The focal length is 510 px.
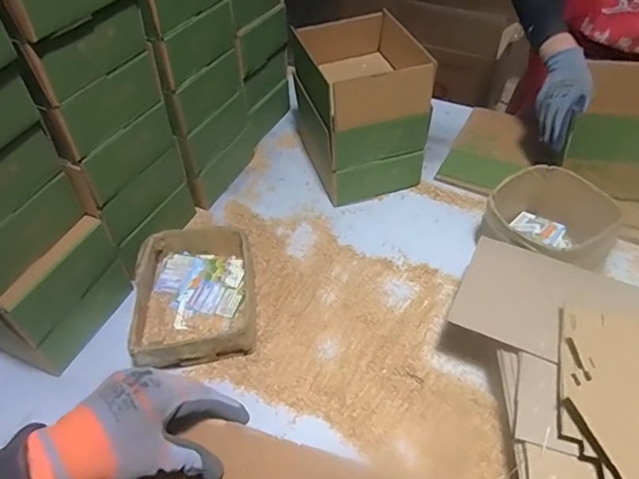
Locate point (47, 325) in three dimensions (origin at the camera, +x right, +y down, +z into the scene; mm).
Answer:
(-405, 127, 763)

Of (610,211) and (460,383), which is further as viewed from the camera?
(610,211)

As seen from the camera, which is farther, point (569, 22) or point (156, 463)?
point (569, 22)

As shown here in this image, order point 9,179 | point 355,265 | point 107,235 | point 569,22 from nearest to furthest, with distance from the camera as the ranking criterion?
1. point 9,179
2. point 107,235
3. point 355,265
4. point 569,22

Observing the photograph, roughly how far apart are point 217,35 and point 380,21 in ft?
1.14

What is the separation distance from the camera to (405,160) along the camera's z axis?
3.323ft

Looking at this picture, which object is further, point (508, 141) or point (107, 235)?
point (508, 141)

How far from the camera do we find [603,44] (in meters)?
1.01

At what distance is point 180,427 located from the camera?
434mm

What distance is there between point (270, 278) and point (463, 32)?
48.61 inches

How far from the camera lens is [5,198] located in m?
0.67

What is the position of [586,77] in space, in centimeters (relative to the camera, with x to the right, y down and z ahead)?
(48.4, -29.3, 93.2)

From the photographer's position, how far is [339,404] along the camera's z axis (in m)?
0.75

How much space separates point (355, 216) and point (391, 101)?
23.7 centimetres

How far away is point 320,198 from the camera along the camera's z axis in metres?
1.08

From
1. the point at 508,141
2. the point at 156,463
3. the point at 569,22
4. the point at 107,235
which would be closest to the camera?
the point at 156,463

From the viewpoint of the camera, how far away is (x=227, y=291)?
84.5cm

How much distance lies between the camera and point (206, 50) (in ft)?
2.98

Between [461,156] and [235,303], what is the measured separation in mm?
596

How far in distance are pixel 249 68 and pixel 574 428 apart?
0.88 meters

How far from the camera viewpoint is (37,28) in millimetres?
621

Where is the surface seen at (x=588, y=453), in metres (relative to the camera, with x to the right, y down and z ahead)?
(0.305, 0.243, 0.583)

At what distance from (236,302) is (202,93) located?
39.0cm
